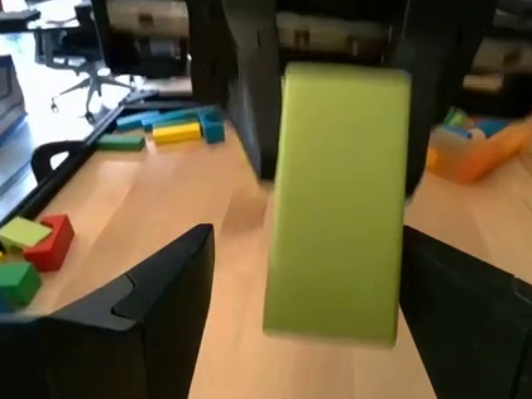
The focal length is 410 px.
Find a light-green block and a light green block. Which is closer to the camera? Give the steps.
Light-green block: pixel (22, 232), depth ≈ 44.3 cm
Light green block: pixel (340, 190), depth ≈ 9.2 cm
Comparison: 9.2 < 44.3
Closer: light green block
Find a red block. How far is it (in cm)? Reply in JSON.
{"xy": [44, 254], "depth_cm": 42.0}
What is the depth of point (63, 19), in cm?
193.0
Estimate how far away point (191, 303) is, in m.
0.08
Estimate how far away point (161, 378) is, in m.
0.07
